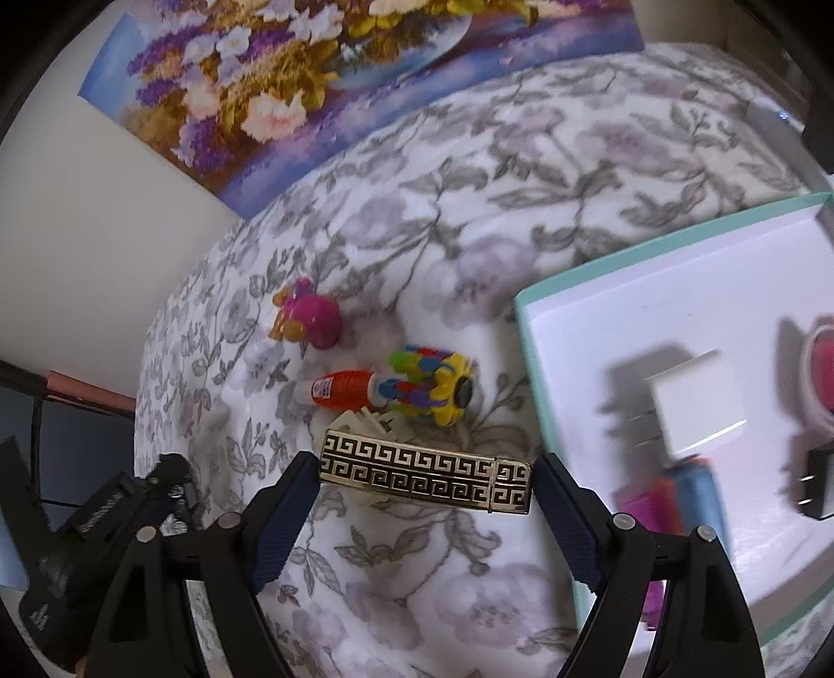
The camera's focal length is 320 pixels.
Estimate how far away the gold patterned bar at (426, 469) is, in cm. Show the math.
Real size ~ 1.9 cm
Endpoints: (421, 500), (430, 448)
Size in the image = sqrt((430 - 421)**2 + (500 - 448)**2) = 53 px
Depth = focal length * real size / size in the image = 320 * 1.9 / 53 = 11.5 cm
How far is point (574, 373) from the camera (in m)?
0.151
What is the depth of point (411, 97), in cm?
25.7
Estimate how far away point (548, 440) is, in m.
0.124
